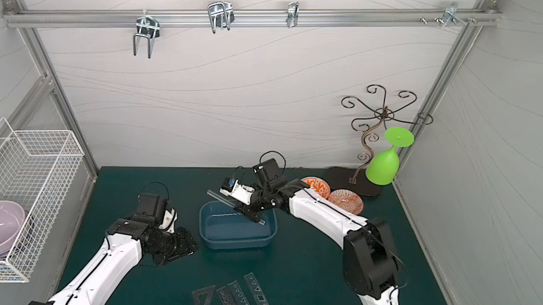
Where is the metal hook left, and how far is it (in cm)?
(148, 27), 79.4 cm
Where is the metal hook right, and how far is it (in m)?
(450, 14), 0.775 m
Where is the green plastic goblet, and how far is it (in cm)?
(382, 169), 91.9 cm
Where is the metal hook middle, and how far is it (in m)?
(221, 12), 0.776 m
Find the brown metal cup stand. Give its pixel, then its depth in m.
(357, 181), 1.171 m
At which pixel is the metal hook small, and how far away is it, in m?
(292, 21), 0.792 m
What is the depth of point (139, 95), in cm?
101.7
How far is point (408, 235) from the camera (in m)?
1.061
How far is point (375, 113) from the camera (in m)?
0.947
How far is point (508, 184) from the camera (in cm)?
76.4
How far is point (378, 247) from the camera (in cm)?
62.1
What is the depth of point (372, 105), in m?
0.965
